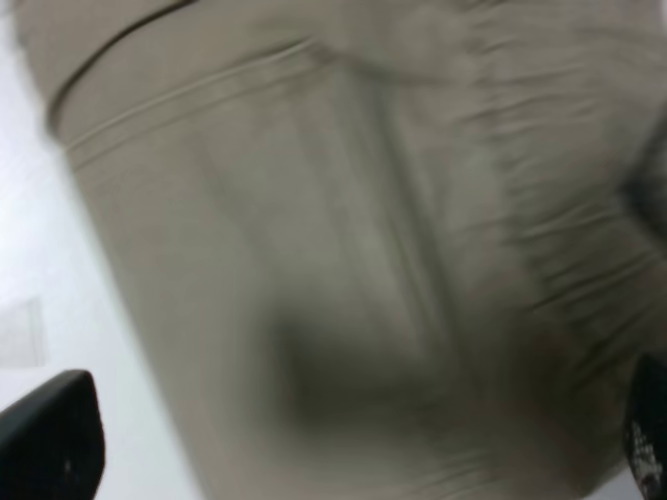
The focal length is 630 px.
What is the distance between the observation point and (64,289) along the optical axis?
0.804ft

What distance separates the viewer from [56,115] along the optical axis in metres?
0.238

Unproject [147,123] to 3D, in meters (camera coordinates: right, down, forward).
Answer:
(-0.068, -0.046, 0.234)

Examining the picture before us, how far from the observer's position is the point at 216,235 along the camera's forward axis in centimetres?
23.3

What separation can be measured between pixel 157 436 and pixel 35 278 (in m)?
0.077

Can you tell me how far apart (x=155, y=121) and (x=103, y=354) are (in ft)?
0.302

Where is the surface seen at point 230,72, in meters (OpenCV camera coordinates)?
(-0.037, -0.063, 0.229)

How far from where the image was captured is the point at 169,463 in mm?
251

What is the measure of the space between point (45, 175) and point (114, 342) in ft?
0.224

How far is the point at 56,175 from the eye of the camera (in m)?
0.240

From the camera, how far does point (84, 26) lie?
0.234 m

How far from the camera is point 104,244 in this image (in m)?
0.242

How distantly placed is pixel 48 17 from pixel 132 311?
0.370 ft

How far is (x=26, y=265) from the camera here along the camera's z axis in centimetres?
24.1

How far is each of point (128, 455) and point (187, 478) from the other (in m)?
0.024

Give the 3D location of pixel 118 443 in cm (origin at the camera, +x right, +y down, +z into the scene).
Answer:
(-8.3, 7.6, 24.8)

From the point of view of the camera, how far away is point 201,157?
23.2 centimetres

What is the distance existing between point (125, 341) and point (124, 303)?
0.015m
